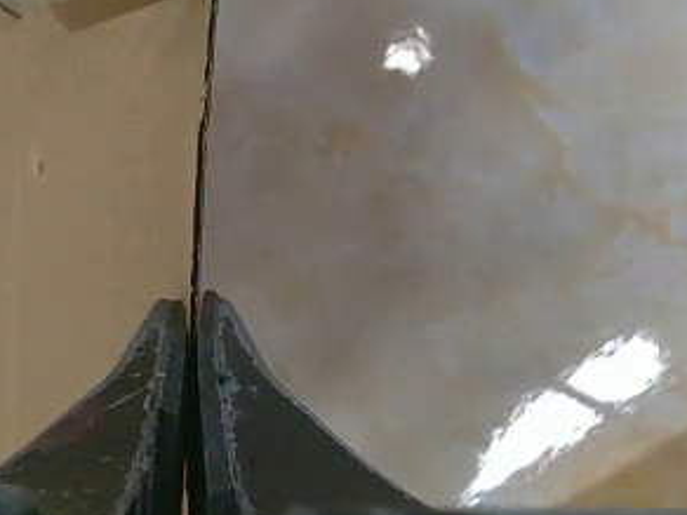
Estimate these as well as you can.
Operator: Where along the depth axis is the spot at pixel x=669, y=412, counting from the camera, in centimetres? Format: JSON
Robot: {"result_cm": 27.4}
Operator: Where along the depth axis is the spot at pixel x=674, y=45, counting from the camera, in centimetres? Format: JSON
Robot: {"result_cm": 25.9}
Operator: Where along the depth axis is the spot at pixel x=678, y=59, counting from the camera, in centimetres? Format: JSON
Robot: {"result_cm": 25.9}
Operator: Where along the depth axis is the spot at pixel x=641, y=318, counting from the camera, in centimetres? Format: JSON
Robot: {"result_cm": 27.1}
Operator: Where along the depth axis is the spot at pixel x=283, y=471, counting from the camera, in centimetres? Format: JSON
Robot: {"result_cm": 8.4}
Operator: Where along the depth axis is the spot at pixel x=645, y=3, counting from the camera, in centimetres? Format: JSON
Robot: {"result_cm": 25.8}
